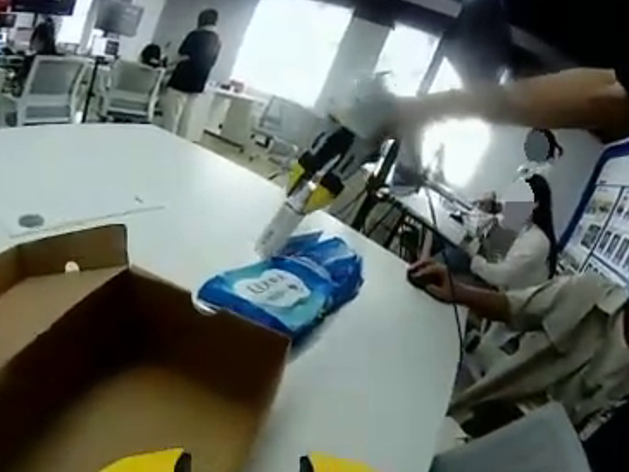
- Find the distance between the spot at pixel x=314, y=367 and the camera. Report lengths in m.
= 0.395
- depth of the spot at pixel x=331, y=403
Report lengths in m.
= 0.353
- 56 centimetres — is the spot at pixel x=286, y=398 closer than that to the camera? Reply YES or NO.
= YES.
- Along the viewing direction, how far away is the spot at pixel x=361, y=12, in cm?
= 400.5
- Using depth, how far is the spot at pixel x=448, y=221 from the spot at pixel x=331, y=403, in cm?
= 91.3
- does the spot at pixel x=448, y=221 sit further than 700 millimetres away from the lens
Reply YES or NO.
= YES.
